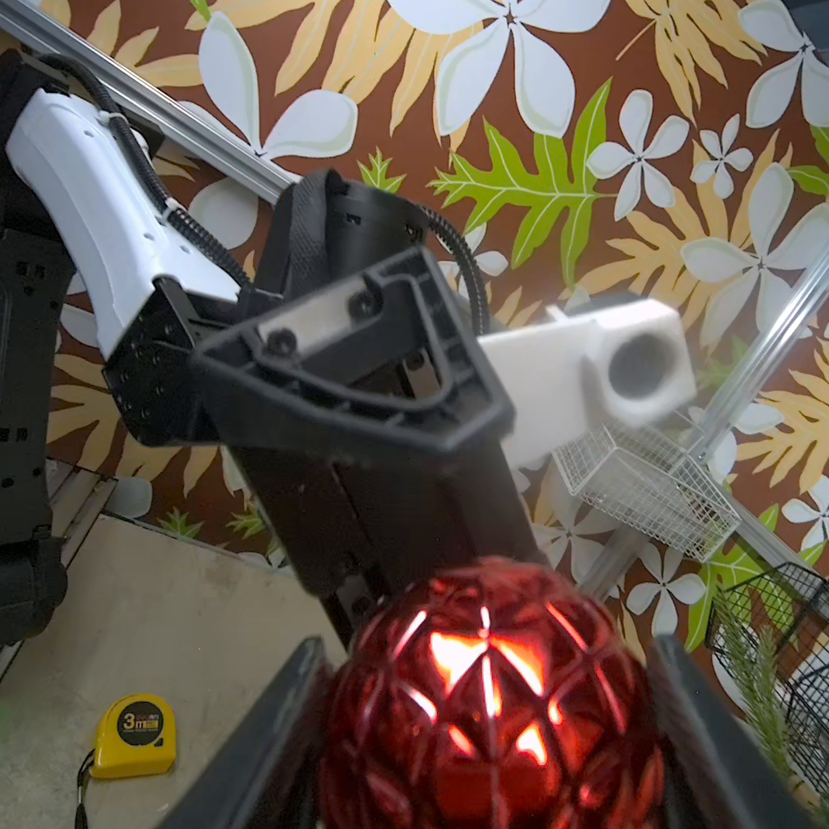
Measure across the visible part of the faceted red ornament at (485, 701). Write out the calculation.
Physical size ≈ 4.6 cm
Opposite edges: (331, 701), (650, 701)
Size in pixels = 650 - 331 = 319 px
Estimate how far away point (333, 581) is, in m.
0.153
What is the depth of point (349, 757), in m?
0.074
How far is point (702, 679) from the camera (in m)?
0.075
